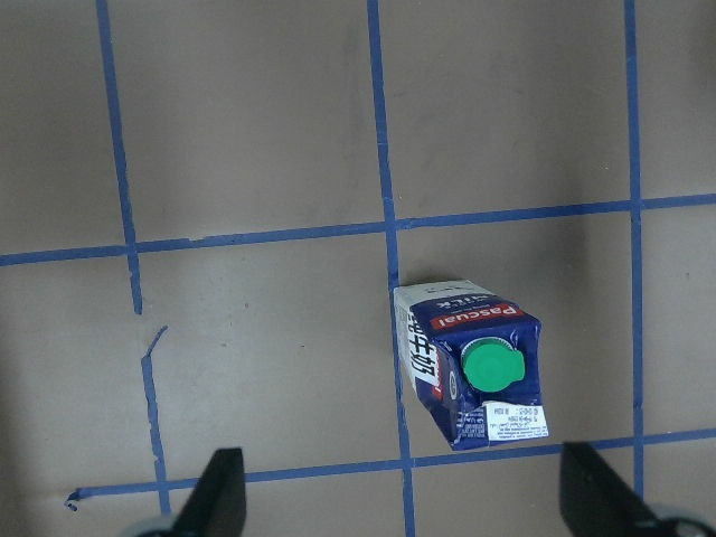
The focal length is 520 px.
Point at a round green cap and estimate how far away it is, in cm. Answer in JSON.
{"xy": [493, 364], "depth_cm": 31.2}
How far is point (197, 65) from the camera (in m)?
0.473
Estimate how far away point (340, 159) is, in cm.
48.8
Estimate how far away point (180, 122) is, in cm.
47.9
